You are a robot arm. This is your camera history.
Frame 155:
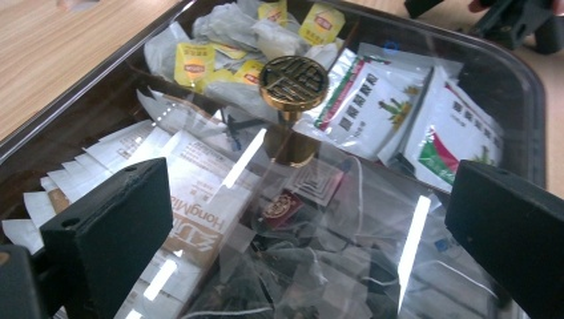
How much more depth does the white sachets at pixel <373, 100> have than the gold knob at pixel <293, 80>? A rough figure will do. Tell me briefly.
47 millimetres farther.
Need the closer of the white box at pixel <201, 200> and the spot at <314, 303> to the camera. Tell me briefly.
The spot at <314, 303>, I think.
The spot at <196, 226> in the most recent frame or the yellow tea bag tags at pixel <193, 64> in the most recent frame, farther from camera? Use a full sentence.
The farther one is the yellow tea bag tags at pixel <193, 64> in the most recent frame.
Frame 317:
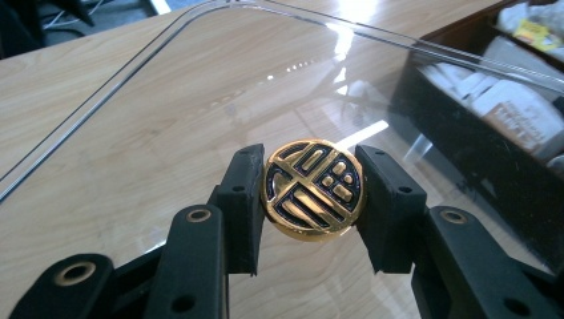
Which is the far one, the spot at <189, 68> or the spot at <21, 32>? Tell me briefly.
That's the spot at <21, 32>.
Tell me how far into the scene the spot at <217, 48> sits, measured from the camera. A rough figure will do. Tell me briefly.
340 millimetres from the camera.
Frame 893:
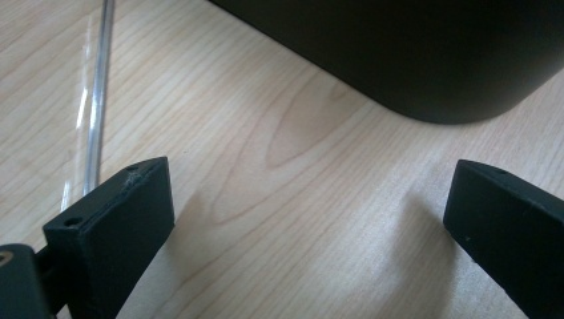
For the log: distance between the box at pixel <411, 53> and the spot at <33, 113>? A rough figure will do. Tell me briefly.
Roughly 145 millimetres.
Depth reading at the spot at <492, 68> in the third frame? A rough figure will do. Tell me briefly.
Roughly 82 millimetres.
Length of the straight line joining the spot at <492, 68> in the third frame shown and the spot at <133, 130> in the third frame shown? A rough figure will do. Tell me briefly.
approx 124 millimetres
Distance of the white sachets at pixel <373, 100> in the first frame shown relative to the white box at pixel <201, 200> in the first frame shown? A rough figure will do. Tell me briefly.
Somewhere around 120 millimetres.
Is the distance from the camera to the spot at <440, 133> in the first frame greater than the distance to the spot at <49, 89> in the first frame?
No.
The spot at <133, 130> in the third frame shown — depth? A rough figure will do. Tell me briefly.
It's about 113 millimetres away.
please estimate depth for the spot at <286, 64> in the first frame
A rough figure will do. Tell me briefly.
That's 139 millimetres.
